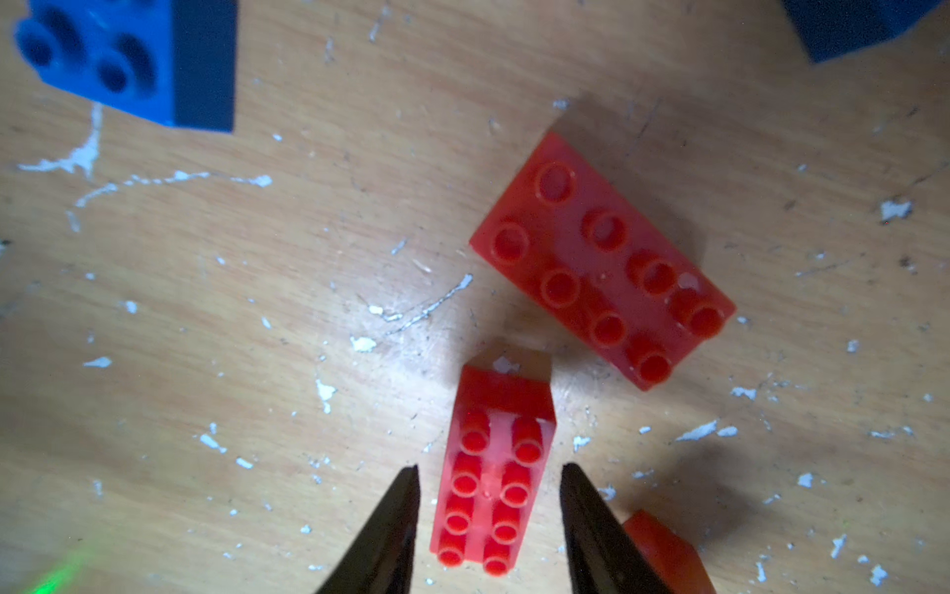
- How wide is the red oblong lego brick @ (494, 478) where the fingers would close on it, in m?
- Approximately 0.03 m.
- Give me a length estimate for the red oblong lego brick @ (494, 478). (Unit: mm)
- Approximately 63 mm.
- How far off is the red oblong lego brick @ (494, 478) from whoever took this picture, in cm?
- Approximately 11 cm.
